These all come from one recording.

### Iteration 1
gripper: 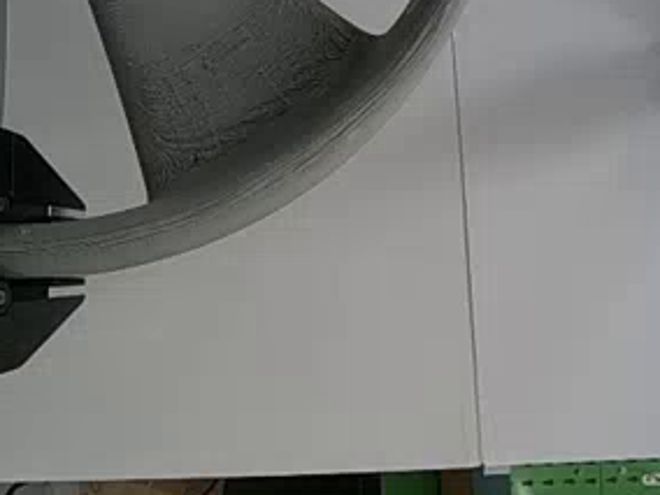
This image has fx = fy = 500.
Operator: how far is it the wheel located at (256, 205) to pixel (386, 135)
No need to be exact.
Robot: around 270 mm
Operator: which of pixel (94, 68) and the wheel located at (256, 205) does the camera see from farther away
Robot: pixel (94, 68)
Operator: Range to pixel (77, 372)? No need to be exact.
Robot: around 382 mm
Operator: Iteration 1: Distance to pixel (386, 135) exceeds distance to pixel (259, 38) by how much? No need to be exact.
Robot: around 226 mm

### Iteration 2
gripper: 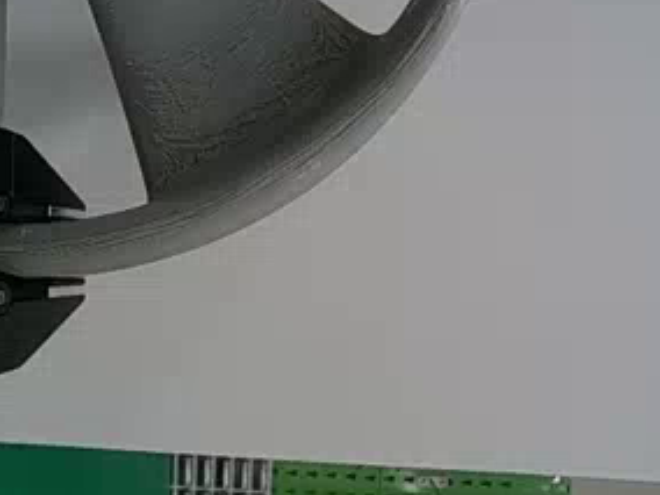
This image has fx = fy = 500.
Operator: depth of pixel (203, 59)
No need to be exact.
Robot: around 149 mm
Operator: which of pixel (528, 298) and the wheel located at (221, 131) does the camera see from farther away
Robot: pixel (528, 298)
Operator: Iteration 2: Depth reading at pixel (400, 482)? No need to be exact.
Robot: around 1282 mm

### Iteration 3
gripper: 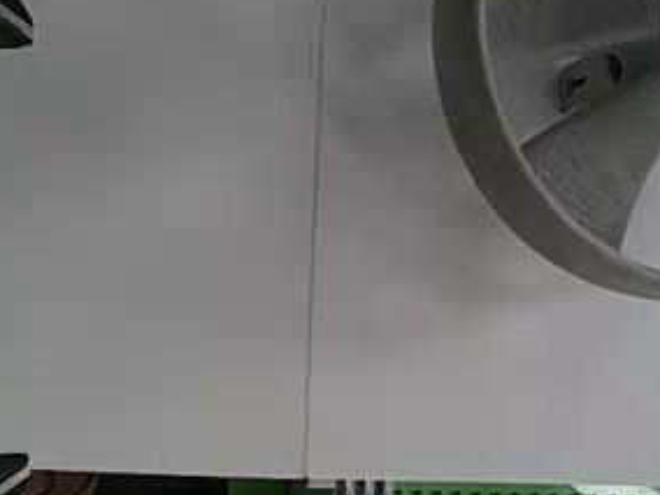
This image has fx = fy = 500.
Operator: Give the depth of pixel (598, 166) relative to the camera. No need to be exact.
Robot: around 287 mm
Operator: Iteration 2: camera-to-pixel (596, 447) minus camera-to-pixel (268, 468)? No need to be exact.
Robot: around -707 mm
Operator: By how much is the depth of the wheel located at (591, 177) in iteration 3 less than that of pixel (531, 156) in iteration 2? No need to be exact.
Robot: 82 mm
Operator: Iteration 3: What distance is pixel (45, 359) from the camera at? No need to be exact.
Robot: around 341 mm
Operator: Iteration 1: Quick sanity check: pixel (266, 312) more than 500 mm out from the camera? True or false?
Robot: false
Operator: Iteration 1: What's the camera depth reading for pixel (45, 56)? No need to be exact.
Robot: around 380 mm
